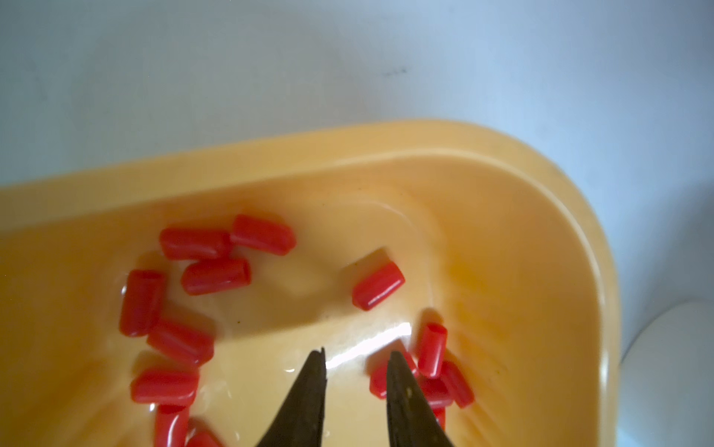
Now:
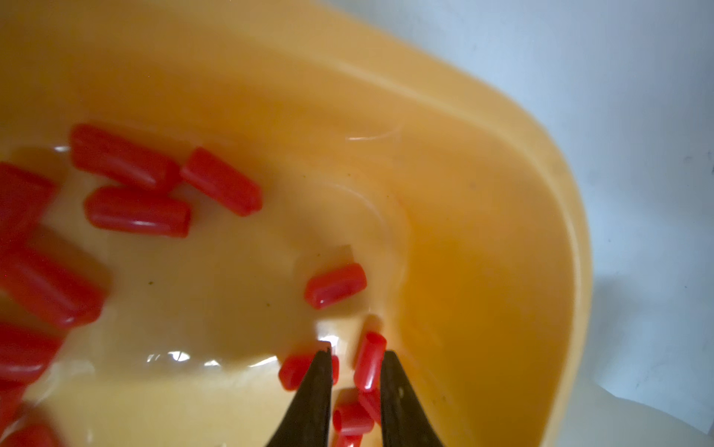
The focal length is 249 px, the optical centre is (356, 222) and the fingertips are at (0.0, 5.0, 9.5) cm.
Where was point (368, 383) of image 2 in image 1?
[433, 370]
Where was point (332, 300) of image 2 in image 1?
[377, 300]
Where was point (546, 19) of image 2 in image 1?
out of view
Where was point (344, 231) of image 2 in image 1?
[374, 237]
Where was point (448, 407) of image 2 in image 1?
[513, 377]
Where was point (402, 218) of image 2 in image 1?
[420, 208]
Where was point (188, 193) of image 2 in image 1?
[241, 251]
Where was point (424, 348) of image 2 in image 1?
[479, 324]
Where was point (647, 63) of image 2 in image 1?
out of view
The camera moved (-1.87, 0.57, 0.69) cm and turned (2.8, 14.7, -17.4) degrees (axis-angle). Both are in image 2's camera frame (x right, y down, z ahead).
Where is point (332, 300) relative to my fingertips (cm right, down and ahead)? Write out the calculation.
Match in image 1: (377, 300)
Lens distortion: small
Corrected for the turn = (377, 300) rotated by (-2.8, -14.7, 17.4) degrees = (286, 308)
Shift in x = 286 - 332 = -46 px
Pixels from centre = 286 - 356 = -70 px
Depth = (focal length × move right - pixels from centre × move ahead) / shift = (249 × (-1.87) - (-70) × 0.69) / (-46) = (-465.63 - (-48.3)) / (-46) = -417.33 / (-46) = 9.1 cm
Right of the camera = (x - centre x) × depth / focal length = (332 - 356) × 9.1 / 249 = -0.9 cm
Down from the camera = (y - centre y) × depth / focal length = (300 - 222) × 9.1 / 249 = 2.9 cm
From the fingertips = (right, down, depth) - fingertips = (-0.9, 2.9, 9.1) - (0.0, 5.0, 9.5) = (-0.9, -2.1, -0.4) cm
Is that point where the fingertips would close? no
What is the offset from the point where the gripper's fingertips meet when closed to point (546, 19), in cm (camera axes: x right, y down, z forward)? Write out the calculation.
Match in image 1: out of view, so can't triangulate
Depth ≈ 12.0 cm
Right of the camera ≈ 9.2 cm
Down from the camera ≈ -9.1 cm
From the fingertips = (right, down, depth) - fingertips = (9.2, -9.1, 12.0) - (0.0, 5.0, 9.5) = (9.2, -14.1, 2.5) cm
Is that point where the fingertips would close? no
